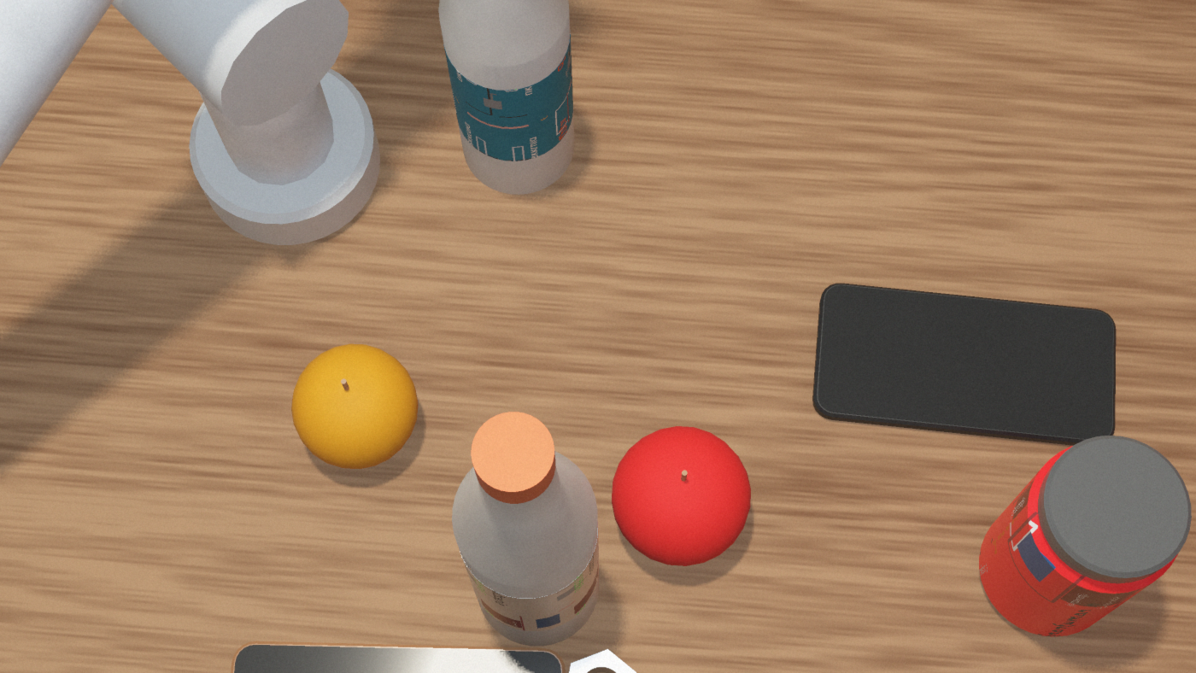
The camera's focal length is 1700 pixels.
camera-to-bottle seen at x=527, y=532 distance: 26 inches.
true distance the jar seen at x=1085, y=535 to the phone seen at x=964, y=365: 7 inches.
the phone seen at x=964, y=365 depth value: 34 inches.
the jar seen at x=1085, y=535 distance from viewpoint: 28 inches.
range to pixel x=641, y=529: 31 inches.
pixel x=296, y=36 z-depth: 29 inches.
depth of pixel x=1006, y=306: 34 inches.
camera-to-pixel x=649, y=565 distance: 33 inches.
